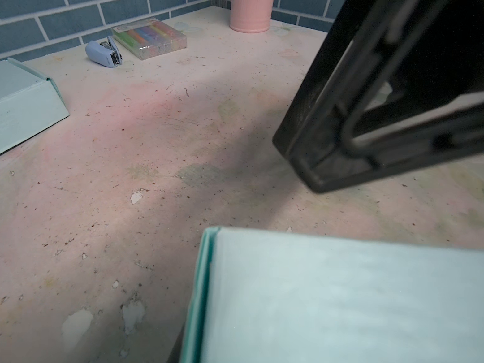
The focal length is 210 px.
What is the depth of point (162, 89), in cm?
31.5
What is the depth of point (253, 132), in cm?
25.1
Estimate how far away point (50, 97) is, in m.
0.252
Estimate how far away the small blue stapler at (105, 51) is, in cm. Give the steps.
Actual size ≈ 5.3 cm
Edges: (90, 59), (117, 47)
Apparent size = sqrt((117 - 90)^2 + (59 - 47)^2) = 30 px
Distance = focal length * actual size / apparent size = 210 * 5.3 / 30 = 37.1 cm
